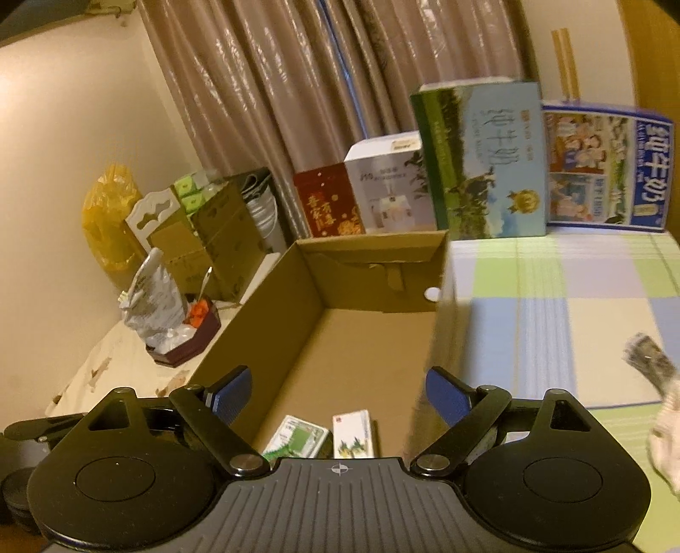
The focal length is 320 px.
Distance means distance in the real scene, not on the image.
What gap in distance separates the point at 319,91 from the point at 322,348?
1287 millimetres

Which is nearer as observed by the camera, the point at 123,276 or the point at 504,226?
the point at 504,226

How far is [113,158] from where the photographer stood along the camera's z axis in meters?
1.26

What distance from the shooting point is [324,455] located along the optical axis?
29.7 cm

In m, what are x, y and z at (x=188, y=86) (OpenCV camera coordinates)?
(-0.882, -1.207, 1.410)

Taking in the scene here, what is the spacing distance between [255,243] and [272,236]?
0.716 ft

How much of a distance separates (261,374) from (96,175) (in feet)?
5.16

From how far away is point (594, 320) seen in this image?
12.67 inches

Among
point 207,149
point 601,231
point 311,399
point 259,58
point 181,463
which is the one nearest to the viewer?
point 181,463

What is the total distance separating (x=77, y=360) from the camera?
114.9cm

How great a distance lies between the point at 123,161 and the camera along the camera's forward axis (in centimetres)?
131.9

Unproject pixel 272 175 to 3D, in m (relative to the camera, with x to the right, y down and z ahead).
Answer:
(-0.351, -0.620, 1.557)

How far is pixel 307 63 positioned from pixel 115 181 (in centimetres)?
105.3

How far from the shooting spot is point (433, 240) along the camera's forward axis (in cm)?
35.5

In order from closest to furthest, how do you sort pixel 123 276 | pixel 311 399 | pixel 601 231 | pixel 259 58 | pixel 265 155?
pixel 311 399 → pixel 601 231 → pixel 259 58 → pixel 123 276 → pixel 265 155

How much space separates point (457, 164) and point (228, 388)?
47.9cm

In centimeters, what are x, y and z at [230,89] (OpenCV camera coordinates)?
(-56.7, -106.6, 133.9)

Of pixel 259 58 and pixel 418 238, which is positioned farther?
pixel 259 58

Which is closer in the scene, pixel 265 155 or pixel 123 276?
pixel 123 276

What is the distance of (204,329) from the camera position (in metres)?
1.00

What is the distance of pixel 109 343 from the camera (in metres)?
1.24

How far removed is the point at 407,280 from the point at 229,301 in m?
0.95

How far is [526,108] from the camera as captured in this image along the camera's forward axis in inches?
13.76
